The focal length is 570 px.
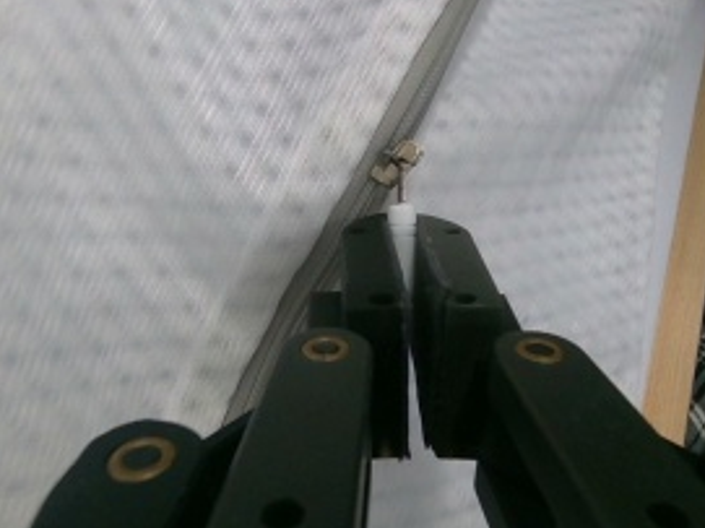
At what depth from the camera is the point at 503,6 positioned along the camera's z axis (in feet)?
0.61

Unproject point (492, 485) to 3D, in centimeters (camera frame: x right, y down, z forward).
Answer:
(1.9, 3.0, 7.6)

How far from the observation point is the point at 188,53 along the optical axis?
14.3 cm

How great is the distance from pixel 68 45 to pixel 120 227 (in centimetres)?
4.7

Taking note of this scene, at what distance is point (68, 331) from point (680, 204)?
194 mm

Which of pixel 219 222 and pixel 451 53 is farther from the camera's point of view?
pixel 451 53

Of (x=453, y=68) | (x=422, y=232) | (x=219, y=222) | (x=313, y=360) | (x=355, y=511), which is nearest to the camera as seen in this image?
(x=355, y=511)

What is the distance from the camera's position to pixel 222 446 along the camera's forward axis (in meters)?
0.07

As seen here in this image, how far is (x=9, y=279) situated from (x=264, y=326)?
0.172 feet

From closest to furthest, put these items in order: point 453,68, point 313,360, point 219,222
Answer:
point 313,360
point 219,222
point 453,68

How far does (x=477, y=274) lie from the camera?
0.292 ft

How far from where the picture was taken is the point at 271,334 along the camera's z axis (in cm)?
13.0

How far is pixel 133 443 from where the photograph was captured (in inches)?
2.41

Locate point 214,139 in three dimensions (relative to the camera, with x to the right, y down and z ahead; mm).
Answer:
(-33, -30, 139)

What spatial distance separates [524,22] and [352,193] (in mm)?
92

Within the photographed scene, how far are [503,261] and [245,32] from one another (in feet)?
0.30

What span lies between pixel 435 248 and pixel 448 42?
0.10m

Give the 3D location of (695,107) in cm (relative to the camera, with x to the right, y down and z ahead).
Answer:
(12.9, -5.9, 21.0)

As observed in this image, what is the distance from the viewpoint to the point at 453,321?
0.08 meters

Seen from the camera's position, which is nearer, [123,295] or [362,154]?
[123,295]

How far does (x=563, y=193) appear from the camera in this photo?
0.17m

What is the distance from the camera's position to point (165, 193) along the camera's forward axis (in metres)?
0.13
